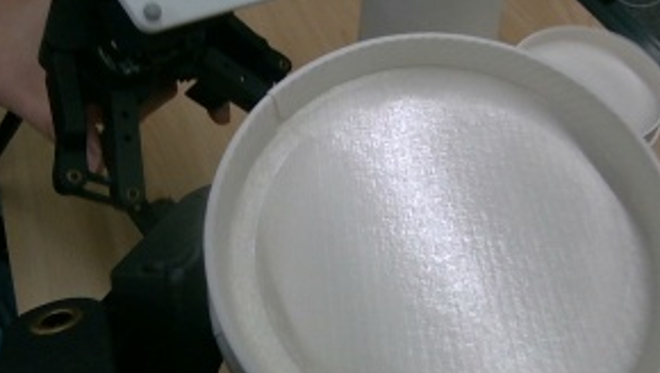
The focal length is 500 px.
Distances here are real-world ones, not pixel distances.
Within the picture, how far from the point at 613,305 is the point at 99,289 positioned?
403 mm

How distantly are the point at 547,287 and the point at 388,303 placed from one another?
2.5 cm

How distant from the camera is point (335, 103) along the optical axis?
93 millimetres

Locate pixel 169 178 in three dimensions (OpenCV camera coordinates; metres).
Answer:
(-0.138, -0.007, 0.446)

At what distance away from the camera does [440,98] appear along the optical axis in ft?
0.299

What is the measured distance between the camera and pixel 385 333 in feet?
0.239

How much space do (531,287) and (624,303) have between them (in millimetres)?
14

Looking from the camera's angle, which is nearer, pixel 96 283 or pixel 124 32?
pixel 124 32

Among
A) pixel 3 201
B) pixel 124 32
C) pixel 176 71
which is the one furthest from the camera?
pixel 3 201

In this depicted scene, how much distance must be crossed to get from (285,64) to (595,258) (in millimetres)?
207

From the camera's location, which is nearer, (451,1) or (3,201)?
(451,1)

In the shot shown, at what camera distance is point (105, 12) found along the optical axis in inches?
8.17

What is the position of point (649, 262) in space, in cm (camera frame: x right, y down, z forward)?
(5.1, 1.2, 7.4)

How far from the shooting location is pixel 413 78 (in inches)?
3.67

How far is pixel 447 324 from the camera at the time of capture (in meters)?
0.073

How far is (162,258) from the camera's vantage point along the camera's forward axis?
0.075m

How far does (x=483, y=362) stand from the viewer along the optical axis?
7.0 centimetres

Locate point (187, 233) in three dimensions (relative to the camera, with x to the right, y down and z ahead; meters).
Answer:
(-0.022, 0.007, 0.081)

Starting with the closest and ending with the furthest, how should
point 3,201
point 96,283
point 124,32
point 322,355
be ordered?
1. point 322,355
2. point 124,32
3. point 96,283
4. point 3,201

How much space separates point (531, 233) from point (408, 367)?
0.096ft

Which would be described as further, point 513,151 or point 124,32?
point 124,32

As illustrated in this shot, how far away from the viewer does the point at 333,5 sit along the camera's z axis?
53.6 cm

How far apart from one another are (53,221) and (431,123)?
429 mm
